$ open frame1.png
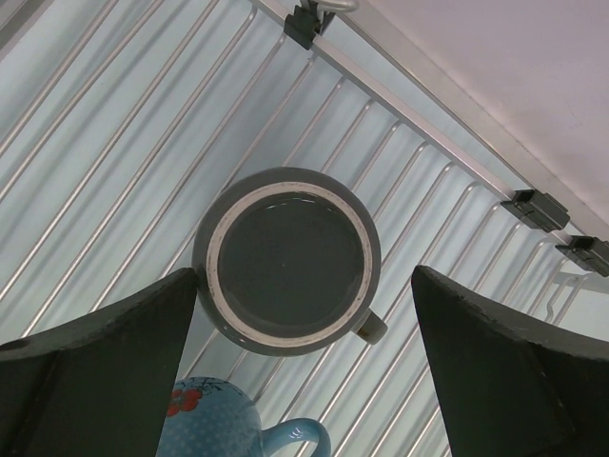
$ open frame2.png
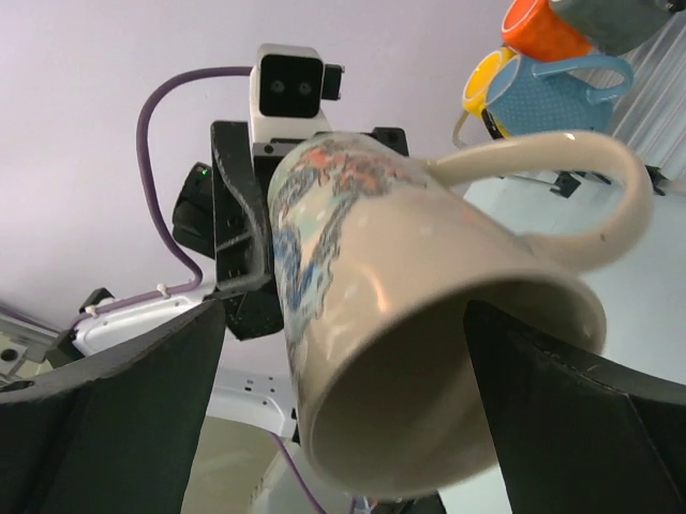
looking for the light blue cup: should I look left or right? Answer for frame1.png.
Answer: Left
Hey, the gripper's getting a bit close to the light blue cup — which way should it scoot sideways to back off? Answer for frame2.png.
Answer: Left
